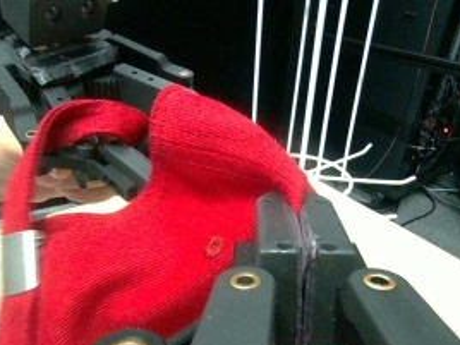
What is the depth value of the small grey tag at (19,261)? A rough figure will do.
About 12 cm.
What is the depth value of the cap at (174,241)? A rough figure will do.
About 12 cm.
What is the true 3D distance from the small grey tag at (19,261) to the cap at (174,241)? A rough figure will do.
About 5 cm.
